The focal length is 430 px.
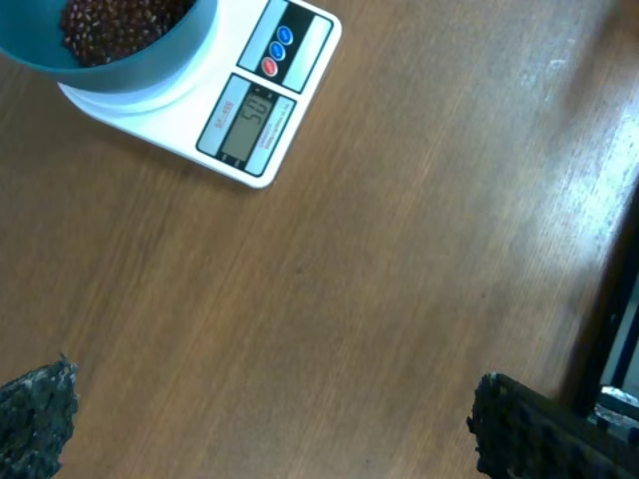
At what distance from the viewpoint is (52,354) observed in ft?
1.029

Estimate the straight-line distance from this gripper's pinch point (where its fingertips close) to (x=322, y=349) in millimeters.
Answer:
229

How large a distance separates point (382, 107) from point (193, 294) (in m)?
0.209

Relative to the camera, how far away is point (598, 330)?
1.064 feet

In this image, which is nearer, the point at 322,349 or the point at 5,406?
the point at 5,406

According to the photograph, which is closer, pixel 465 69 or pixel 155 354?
pixel 155 354

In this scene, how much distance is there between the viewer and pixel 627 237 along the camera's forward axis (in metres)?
0.336

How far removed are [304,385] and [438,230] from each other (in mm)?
152

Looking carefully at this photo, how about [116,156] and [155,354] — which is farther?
[116,156]

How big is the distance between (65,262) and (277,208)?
17.4 centimetres

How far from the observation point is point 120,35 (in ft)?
1.015

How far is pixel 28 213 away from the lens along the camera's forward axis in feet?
1.088

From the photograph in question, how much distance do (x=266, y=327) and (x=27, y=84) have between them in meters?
0.294

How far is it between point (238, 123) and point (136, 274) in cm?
14.2

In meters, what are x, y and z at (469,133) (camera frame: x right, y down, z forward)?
(0.116, -0.082, 0.347)

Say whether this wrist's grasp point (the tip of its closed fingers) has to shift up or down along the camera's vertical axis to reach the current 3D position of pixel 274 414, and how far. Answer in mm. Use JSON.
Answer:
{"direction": "down", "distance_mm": 93}

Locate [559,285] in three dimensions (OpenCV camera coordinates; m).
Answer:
(0.174, 0.034, 0.329)

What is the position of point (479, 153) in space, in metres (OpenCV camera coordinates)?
(0.123, -0.066, 0.345)

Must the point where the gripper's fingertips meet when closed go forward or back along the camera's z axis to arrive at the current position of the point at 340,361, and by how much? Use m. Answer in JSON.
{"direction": "forward", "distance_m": 0.223}

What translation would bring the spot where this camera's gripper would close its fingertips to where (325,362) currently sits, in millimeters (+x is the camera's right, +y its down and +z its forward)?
(13, 56, 222)

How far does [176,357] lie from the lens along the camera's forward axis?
1.034 ft

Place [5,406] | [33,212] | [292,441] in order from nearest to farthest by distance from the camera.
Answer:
[5,406] → [292,441] → [33,212]

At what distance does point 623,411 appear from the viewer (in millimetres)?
295

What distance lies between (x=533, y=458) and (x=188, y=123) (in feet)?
1.003

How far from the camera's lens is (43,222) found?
33.0 cm

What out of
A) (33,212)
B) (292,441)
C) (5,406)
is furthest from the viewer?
(33,212)

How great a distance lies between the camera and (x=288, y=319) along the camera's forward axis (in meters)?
0.321
